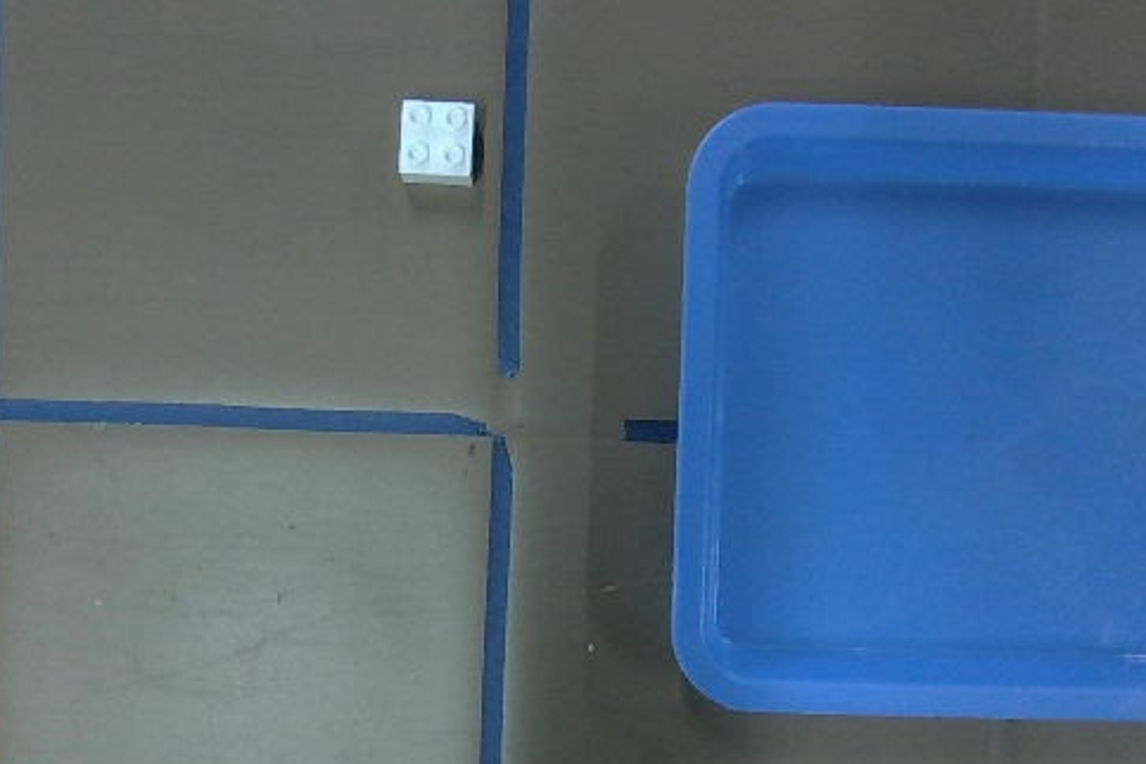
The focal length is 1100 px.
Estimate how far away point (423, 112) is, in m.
0.488
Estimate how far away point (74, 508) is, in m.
0.517
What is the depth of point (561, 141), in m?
0.508
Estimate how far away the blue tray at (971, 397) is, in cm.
48.2
